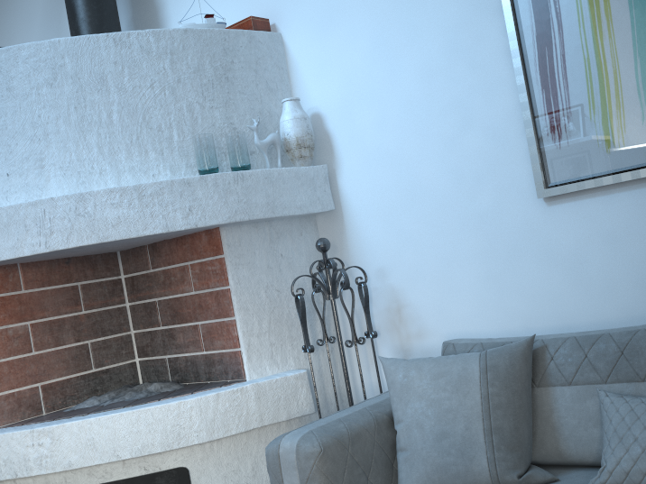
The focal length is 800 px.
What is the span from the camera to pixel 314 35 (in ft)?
12.9

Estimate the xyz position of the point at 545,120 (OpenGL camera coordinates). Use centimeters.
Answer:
(88, 48, -314)

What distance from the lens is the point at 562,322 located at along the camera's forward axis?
126 inches

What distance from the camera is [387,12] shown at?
3626 millimetres

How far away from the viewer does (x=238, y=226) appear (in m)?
3.72

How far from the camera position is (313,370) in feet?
12.6

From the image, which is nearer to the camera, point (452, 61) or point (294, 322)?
point (452, 61)

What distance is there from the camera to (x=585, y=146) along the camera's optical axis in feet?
9.99

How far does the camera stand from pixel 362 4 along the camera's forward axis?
3.71 m

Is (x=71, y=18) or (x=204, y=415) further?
(x=71, y=18)

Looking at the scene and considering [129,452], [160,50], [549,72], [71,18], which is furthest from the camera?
[71,18]

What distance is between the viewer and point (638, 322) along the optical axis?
3007 mm

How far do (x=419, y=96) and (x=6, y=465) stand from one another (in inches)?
93.7

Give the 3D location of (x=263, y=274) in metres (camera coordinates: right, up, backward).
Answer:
(-0.28, -0.15, -3.76)

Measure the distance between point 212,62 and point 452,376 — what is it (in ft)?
6.57

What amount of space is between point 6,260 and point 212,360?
1008 mm

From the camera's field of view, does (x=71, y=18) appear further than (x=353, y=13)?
Yes

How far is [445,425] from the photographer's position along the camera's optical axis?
8.09 feet

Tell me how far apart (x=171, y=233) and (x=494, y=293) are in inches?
56.9

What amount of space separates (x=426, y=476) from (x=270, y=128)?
2.03 m

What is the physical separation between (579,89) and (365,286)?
1.26 meters

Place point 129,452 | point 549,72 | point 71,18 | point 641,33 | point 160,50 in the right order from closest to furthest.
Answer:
point 641,33 < point 549,72 < point 129,452 < point 160,50 < point 71,18

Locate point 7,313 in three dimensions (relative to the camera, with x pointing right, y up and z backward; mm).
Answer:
(-1422, -322, -3681)
